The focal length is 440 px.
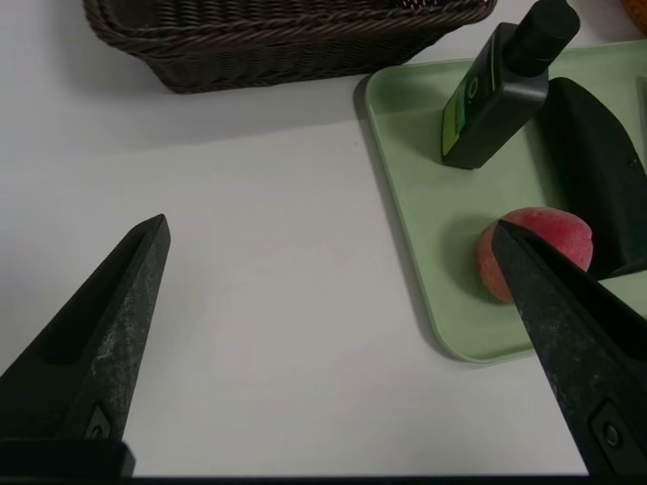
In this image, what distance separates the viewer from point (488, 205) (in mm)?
379

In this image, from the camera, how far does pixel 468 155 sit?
366mm

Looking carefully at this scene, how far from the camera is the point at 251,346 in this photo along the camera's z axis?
0.312m

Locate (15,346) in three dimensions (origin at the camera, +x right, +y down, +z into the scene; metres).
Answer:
(-0.214, 0.073, 0.287)

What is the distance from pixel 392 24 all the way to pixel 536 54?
97 mm

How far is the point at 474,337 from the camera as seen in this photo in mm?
337

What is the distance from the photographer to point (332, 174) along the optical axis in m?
0.370

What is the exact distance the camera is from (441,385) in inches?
12.72

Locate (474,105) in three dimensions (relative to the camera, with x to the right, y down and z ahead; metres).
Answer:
(0.110, -0.101, 0.327)

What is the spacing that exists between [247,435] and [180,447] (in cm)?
4.5

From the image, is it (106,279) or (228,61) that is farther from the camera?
(228,61)

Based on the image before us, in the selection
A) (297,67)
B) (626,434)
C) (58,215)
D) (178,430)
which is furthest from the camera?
(297,67)

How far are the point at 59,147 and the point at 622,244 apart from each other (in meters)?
0.451

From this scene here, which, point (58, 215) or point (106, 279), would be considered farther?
point (58, 215)

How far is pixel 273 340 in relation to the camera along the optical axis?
1.035 feet

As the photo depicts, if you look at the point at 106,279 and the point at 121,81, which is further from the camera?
the point at 121,81

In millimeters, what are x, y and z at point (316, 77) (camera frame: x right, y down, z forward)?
(-7, -151, 398)

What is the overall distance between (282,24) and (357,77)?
132mm

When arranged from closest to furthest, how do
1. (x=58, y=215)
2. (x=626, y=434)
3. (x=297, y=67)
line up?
(x=626, y=434), (x=58, y=215), (x=297, y=67)

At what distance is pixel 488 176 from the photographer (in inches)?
15.31

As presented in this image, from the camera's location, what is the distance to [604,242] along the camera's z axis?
0.351 meters

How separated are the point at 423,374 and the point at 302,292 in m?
0.107

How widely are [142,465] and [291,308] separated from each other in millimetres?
144
